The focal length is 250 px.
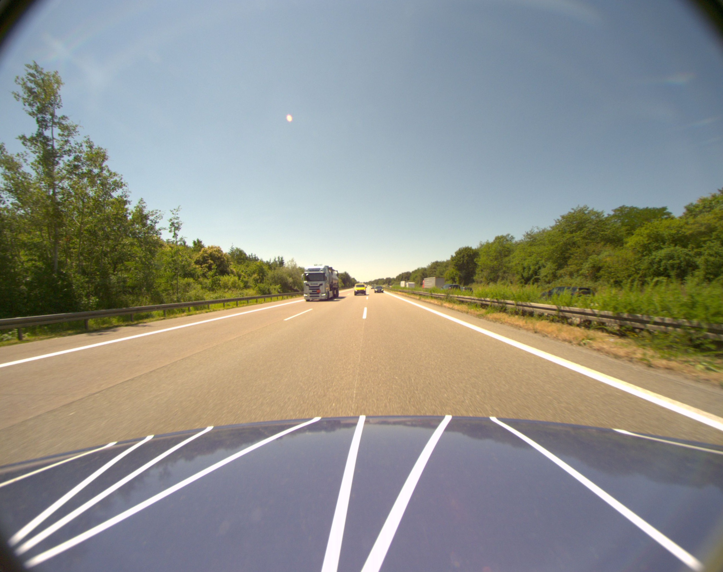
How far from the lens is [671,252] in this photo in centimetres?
2444

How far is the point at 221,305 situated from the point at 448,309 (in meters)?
19.4

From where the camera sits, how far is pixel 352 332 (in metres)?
9.06

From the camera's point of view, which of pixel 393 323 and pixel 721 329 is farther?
pixel 393 323

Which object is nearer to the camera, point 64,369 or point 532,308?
point 64,369

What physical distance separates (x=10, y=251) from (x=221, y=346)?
12019 mm

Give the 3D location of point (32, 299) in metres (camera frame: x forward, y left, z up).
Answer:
(11.05, 14.37, -0.46)

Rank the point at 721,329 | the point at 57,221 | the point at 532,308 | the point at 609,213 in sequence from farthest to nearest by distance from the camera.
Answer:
1. the point at 609,213
2. the point at 57,221
3. the point at 532,308
4. the point at 721,329

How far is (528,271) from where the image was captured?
4484 cm

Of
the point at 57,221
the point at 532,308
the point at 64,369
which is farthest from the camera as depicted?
the point at 57,221

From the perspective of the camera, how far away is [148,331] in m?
10.4

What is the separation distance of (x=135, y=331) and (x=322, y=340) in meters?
8.51

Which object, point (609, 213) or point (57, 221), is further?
point (609, 213)

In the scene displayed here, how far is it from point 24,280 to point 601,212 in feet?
197

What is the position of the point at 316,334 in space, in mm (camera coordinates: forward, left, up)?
(8977, 1658, -1597)

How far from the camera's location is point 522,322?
953cm

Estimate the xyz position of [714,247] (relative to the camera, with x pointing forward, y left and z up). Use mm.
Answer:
(20843, -28873, 3393)

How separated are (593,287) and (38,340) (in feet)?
153

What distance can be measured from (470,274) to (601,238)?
1423 inches

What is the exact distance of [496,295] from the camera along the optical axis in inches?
495

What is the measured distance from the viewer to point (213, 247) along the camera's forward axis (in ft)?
147

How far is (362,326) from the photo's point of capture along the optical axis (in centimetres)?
1025

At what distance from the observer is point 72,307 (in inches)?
502
